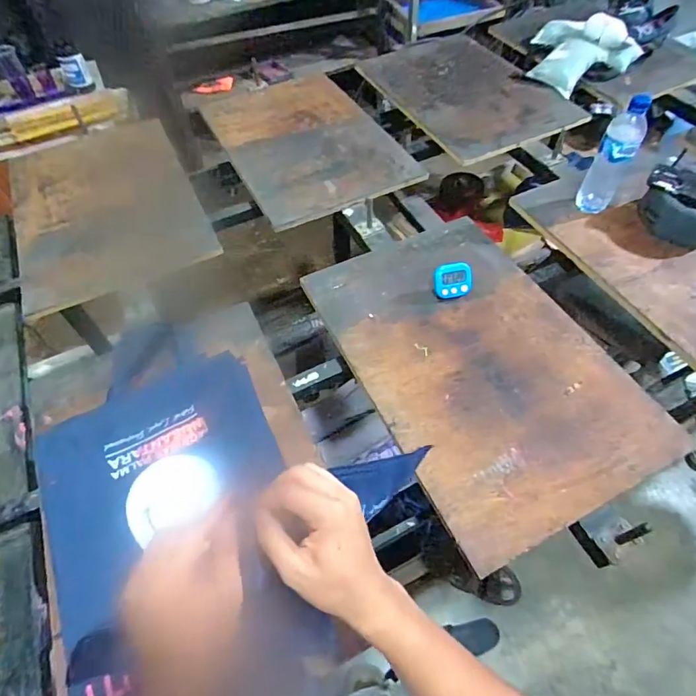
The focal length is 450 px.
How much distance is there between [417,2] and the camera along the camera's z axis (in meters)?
2.121

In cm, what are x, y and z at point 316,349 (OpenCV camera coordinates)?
(-12.6, 0.7, 181.1)

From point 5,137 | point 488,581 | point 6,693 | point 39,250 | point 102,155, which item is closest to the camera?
point 6,693

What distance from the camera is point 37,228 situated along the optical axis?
1.048 m

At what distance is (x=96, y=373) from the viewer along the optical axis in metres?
0.831

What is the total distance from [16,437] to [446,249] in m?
0.906

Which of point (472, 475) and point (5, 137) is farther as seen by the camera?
point (5, 137)

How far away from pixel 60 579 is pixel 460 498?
531mm

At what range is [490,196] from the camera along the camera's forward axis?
6.601 ft

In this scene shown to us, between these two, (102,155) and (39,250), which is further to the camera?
(102,155)

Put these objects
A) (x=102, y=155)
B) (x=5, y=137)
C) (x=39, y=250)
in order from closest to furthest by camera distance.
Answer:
(x=39, y=250), (x=102, y=155), (x=5, y=137)

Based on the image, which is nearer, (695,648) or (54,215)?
(54,215)

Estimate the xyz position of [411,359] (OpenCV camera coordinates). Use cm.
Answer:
(11.0, 2.0, 78.9)

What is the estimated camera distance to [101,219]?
108.5 centimetres

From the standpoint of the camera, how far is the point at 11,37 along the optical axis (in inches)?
76.71

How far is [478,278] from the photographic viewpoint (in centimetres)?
87.5

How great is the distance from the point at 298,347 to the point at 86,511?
116.2cm

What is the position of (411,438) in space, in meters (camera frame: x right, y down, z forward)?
(0.098, 0.140, 0.701)

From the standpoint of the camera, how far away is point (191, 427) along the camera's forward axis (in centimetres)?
69.9

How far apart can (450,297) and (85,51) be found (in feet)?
7.304

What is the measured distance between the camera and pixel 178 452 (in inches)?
26.83

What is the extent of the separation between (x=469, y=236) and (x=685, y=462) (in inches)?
49.90

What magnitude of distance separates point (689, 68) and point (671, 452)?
1.121 meters
